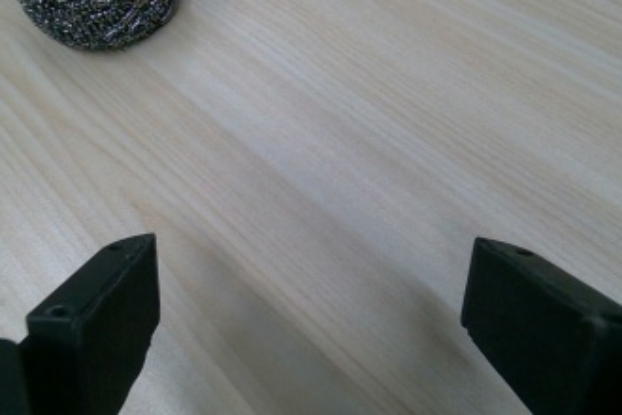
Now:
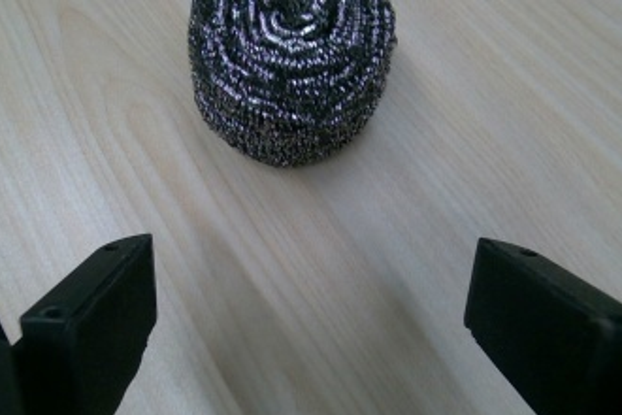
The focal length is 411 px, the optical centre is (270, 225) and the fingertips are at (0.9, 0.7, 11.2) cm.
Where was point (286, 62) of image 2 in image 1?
out of view
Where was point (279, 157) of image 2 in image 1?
[103, 39]
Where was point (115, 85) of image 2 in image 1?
out of view
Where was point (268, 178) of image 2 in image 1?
[105, 65]
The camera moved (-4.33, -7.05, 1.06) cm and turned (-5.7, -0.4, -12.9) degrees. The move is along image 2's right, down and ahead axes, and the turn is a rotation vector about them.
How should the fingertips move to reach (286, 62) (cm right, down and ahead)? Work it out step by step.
Same point in image 1: out of view, so can't triangulate
Depth ≈ 10.1 cm
Right of the camera = (x − centre x) × depth ÷ focal length = (286 − 270) × 10.1 ÷ 411 = 0.4 cm
Down from the camera = (y − centre y) × depth ÷ focal length = (62 − 225) × 10.1 ÷ 411 = -4.0 cm
Offset = (right, down, depth) − fingertips = (0.4, -4.0, 10.1) − (0.9, 0.7, 11.2) = (-0.5, -4.7, -1.1) cm
Would the fingertips close on that exact spot? no
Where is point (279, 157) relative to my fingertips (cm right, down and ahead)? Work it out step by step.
Same point in image 1: (103, 39)
Lens distortion: small
With the camera's turn undone = (103, 39) rotated by (5.7, 0.4, 12.9) degrees = (150, -47)
Parallax in y = -47 − 157 = -204 px
Pixels from centre = -47 − 225 = -272 px
Depth = (focal length × move down − pixels from centre × move ahead) ÷ parallax = (411 × (-7.05) − (-272) × 1.06) ÷ (-204) = (-2897.55 − (-288.32)) ÷ (-204) = -2609.23 ÷ (-204) = 12.8 cm
Right of the camera = (x − centre x) × depth ÷ focal length = (279 − 270) × 12.8 ÷ 411 = 0.3 cm
Down from the camera = (y − centre y) × depth ÷ focal length = (157 − 225) × 12.8 ÷ 411 = -2.1 cm
Offset = (right, down, depth) − fingertips = (0.3, -2.1, 12.8) − (0.9, 0.7, 11.2) = (-0.6, -2.8, 1.6) cm
Would the fingertips close on that exact spot? no
